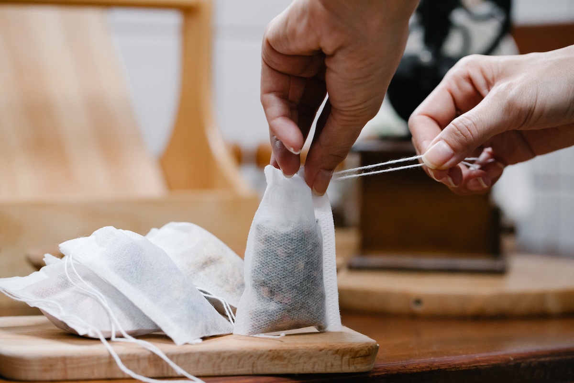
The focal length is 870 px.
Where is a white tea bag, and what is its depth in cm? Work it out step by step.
Pixel: (149, 283)
Endpoints: (77, 238), (228, 333)
Apparent span = √((228 − 77)² + (333 − 238)²) = 178 px
Physical span ≈ 9.2 cm
Distance from the camera = focal length × physical span ÷ apparent span = 870 × 9.2 ÷ 178 = 45.0 cm
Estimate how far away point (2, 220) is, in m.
0.66
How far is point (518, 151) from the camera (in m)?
0.62
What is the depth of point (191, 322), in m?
0.44
